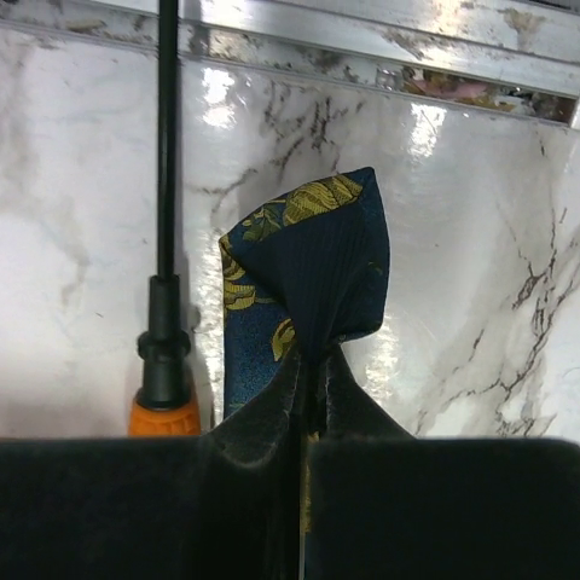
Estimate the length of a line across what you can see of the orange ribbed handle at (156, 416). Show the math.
True size ≈ 2.1 cm
Edges: (131, 419), (198, 413)
Size in pixels = √((198 − 131)² + (419 − 413)²) = 67 px
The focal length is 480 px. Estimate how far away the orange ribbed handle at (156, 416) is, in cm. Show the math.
Depth = focal length × true size / size in pixels = 480 × 2.1 / 67 = 15.0 cm
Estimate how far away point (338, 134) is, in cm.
14.1
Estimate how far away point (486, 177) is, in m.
0.151
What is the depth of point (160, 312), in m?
0.146
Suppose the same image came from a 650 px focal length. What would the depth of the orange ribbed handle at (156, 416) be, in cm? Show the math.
Depth = focal length × true size / size in pixels = 650 × 2.1 / 67 = 20.4 cm
